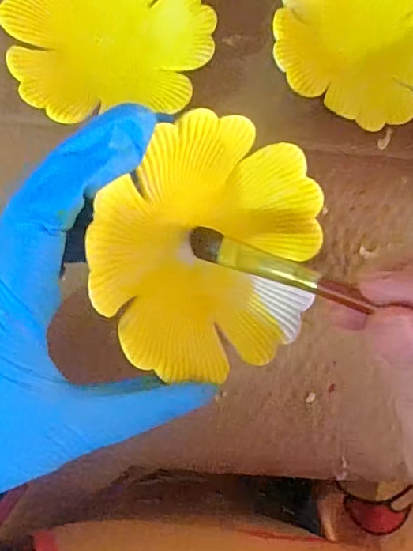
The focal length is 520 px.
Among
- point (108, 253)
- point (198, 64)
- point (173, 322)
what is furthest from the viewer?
point (198, 64)

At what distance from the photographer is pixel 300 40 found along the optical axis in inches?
10.97

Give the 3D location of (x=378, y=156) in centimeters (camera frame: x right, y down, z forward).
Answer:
(9.7, -6.6, 29.5)

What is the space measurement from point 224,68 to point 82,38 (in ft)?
0.253

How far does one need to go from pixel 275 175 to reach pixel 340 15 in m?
0.134

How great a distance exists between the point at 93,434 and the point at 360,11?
10.08 inches

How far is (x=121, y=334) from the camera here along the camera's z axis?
0.604 feet

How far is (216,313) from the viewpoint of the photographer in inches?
8.55

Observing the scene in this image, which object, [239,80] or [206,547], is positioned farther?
[239,80]

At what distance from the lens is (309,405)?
27.7 centimetres

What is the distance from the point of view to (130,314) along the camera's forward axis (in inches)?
7.49

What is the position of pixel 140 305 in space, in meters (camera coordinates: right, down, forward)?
(-0.025, 0.011, 0.195)

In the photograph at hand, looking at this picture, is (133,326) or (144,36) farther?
(144,36)

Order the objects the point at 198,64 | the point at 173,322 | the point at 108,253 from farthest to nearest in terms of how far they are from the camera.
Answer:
1. the point at 198,64
2. the point at 173,322
3. the point at 108,253

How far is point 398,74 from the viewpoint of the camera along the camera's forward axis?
28.4cm

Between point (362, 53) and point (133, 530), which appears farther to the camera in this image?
point (362, 53)

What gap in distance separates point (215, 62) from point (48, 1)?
0.300ft

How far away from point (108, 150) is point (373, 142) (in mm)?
188

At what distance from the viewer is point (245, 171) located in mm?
206

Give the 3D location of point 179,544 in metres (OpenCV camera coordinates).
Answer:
(-0.011, 0.113, 0.210)

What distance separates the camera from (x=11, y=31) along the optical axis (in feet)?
0.865

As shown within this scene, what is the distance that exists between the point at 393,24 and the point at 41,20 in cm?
18.7

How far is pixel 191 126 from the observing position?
0.587 feet
